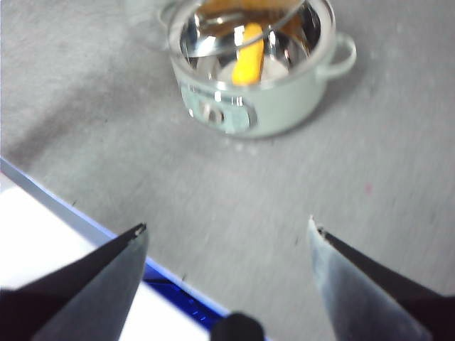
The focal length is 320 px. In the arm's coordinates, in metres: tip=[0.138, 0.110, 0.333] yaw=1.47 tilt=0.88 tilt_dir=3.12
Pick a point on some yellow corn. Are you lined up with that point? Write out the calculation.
Yellow corn: at (249, 65)
Where the gripper would land if lowered straight down: (255, 317)
Offset right in the image ≈ 0.001 m
Offset up in the image ≈ 0.344 m
Image right, in the arm's axes = (cos(yaw), sin(yaw)) = (cos(1.47), sin(1.47)) = (0.101, 0.995)
Image up, in the arm's axes = (-sin(yaw), cos(yaw)) = (-0.995, 0.101)
Move = offset right * image right + offset up * image up = 0.001 * (0.101, 0.995) + 0.344 * (-0.995, 0.101) = (-0.342, 0.036) m
New position = tip + move = (0.138, 0.110) + (-0.342, 0.036) = (-0.204, 0.146) m
Distance to move = sqrt((-0.342)^2 + 0.036^2) = 0.344 m
Lined up (within 0.02 m)? 0.344 >= 0.02, so no
